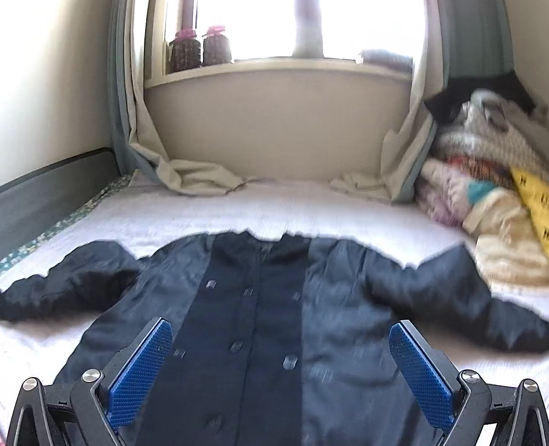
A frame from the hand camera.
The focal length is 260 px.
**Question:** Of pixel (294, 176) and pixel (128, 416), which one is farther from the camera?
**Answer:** pixel (294, 176)

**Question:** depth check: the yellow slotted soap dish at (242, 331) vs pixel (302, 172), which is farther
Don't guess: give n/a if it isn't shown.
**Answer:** n/a

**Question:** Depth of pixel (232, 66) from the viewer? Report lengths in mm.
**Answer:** ~909 mm

